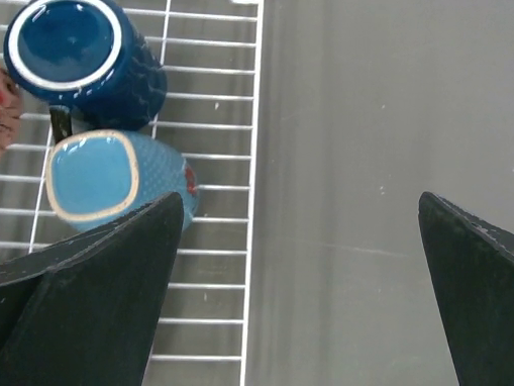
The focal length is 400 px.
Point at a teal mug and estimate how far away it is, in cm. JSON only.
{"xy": [103, 179], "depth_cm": 22.1}
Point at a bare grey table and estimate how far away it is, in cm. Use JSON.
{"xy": [442, 104], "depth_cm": 41.6}
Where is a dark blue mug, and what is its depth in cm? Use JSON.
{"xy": [78, 53], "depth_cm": 26.0}
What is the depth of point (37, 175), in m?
0.360
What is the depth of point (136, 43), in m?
0.282
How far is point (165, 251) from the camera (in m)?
0.130
